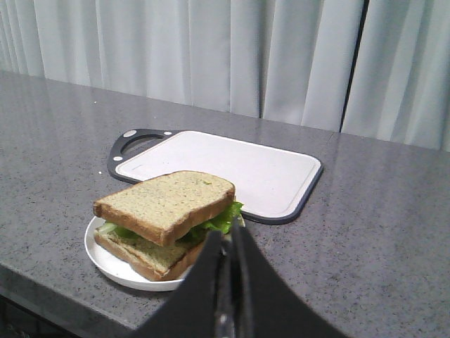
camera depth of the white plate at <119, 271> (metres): 0.365
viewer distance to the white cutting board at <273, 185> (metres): 0.541
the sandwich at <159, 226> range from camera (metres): 0.330
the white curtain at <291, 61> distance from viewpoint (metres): 0.795
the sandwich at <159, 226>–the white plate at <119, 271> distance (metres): 0.080
